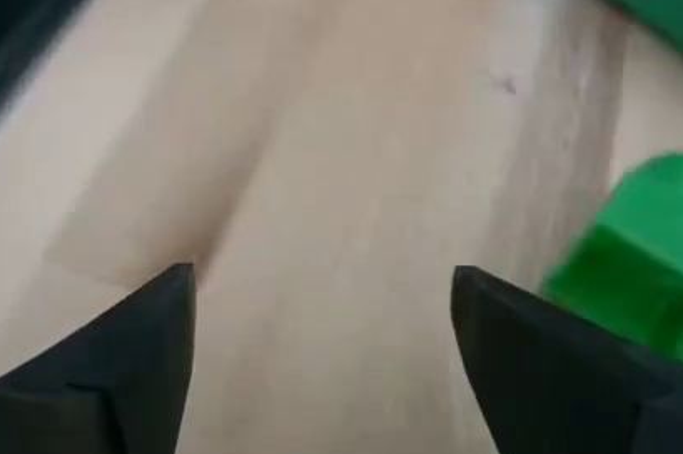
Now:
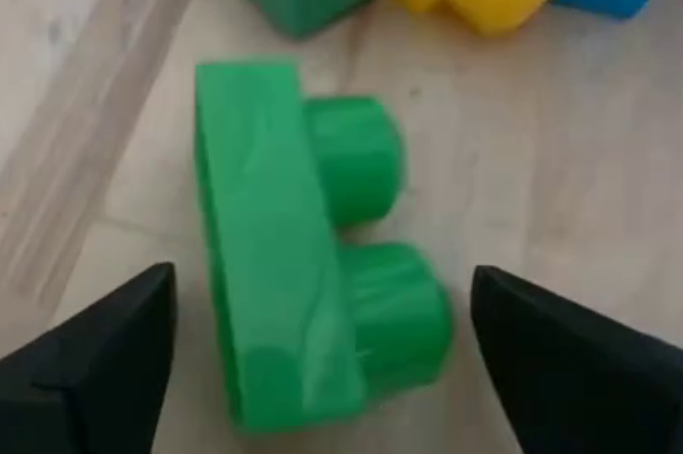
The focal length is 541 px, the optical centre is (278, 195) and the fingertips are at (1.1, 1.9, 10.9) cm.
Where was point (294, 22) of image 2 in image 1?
out of view
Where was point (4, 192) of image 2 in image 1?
[507, 218]
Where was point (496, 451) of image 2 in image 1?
out of view
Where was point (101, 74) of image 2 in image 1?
[563, 120]
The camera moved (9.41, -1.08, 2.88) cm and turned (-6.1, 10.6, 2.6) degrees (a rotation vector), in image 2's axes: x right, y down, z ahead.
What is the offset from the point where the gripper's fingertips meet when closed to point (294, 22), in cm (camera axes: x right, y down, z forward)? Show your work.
Match in image 1: out of view, so can't triangulate
Estimated depth ≈ 13.0 cm
Right of the camera = (x - centre x) * depth / focal length = (294 - 278) * 13.0 / 541 = 0.4 cm
Down from the camera = (y - centre y) * depth / focal length = (22 - 195) * 13.0 / 541 = -4.2 cm
Offset = (right, down, depth) - fingertips = (0.4, -4.2, 13.0) - (1.1, 1.9, 10.9) = (-0.7, -6.1, 2.1) cm
Would closing now pinch that exact spot? no
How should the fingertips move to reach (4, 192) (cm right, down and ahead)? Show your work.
Match in image 1: (507, 218)
Lens distortion: small
With the camera's turn undone = (507, 218) rotated by (6.1, -10.6, -2.6) degrees = (396, 153)
Shift in x = 396 - 4 = 392 px
Pixels from centre = 396 - 278 = 118 px
Depth = (focal length * move right - pixels from centre * move ahead) / shift = (541 * 9.41 - 118 * 2.88) / 392 = (5090.81 - 339.84) / 392 = 4750.97 / 392 = 12.1 cm
Right of the camera = (x - centre x) * depth / focal length = (4 - 278) * 12.1 / 541 = -6.1 cm
Down from the camera = (y - centre y) * depth / focal length = (192 - 195) * 12.1 / 541 = -0.1 cm
Offset = (right, down, depth) - fingertips = (-6.1, -0.1, 12.1) - (1.1, 1.9, 10.9) = (-7.2, -2.0, 1.2) cm
Would closing now pinch that exact spot? no
